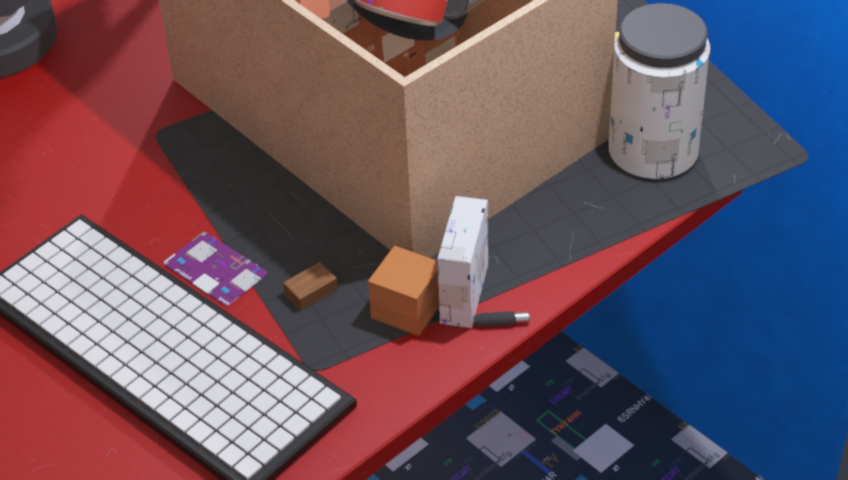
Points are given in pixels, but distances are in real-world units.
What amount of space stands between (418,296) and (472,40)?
226 millimetres

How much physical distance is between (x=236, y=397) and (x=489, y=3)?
512mm

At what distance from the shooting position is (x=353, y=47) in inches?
57.46

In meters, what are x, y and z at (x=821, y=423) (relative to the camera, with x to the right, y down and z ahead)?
(0.527, 0.243, 2.260)

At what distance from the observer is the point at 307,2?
1575 mm

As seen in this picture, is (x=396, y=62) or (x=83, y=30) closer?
(x=396, y=62)

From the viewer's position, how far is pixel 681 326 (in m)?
2.389

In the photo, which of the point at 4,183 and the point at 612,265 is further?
the point at 4,183

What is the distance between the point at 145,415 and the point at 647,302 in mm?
1122

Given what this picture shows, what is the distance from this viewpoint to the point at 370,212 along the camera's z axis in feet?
5.207

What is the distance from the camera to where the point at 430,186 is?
1.525m

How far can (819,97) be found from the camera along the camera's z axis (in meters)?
1.942

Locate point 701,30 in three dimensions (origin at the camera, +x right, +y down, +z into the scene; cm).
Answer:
(25.5, -19.2, 156.6)

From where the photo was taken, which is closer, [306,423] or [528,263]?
[306,423]

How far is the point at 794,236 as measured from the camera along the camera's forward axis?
210.3 cm

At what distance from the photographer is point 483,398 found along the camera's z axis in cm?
255.5

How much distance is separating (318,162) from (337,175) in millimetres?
29
